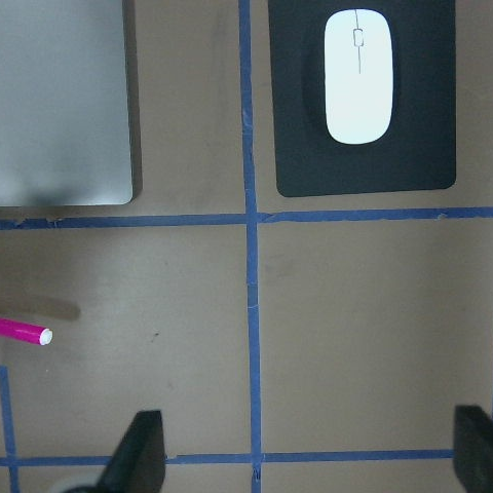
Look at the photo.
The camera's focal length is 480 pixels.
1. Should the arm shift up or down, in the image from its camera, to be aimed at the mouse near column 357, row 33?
up
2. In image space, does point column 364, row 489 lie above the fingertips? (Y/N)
N
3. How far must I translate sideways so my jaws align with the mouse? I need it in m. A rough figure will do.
0.06 to the right
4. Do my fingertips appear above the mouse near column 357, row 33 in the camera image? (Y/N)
N
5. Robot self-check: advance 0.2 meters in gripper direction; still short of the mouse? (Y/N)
Y
